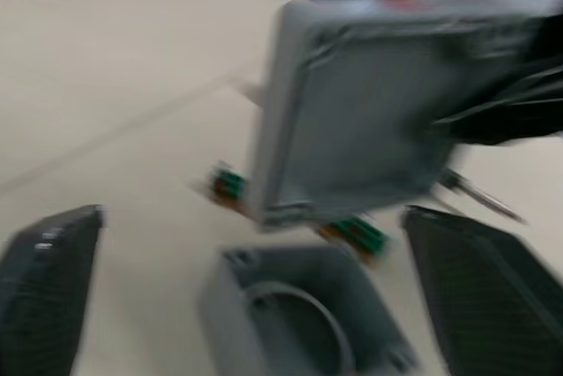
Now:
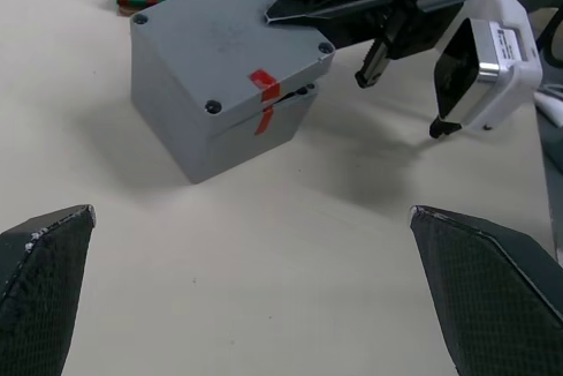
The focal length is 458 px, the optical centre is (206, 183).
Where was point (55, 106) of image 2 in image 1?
[116, 291]
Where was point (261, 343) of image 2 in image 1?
out of view
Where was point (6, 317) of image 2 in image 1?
on the gripper
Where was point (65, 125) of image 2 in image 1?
[119, 317]
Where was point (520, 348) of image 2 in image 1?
on the gripper
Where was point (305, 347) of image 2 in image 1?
out of view
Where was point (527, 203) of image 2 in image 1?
out of view
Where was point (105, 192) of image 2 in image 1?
out of view
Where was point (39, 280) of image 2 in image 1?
on the gripper
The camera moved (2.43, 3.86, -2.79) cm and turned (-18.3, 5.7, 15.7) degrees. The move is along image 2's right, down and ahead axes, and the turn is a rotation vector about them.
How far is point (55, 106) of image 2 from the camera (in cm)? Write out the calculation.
Match in image 1: (116, 291)
Lens distortion: small
With the camera's turn undone = (116, 291) rotated by (18.3, -5.7, -15.7) degrees = (84, 171)
Parallax in y = 171 − 106 = 65 px
Pixels from centre = 171 − 183 = -12 px
Depth = (focal length × move down − pixels from centre × move ahead) / parallax = (458 × 3.86 − (-12) × (-2.79)) / 65 = (1767.88 − 33.48) / 65 = 1734.4 / 65 = 26.7 cm
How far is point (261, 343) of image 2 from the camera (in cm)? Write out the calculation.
Match in image 1: out of view, so can't triangulate
Depth by eye ≈ 20.7 cm
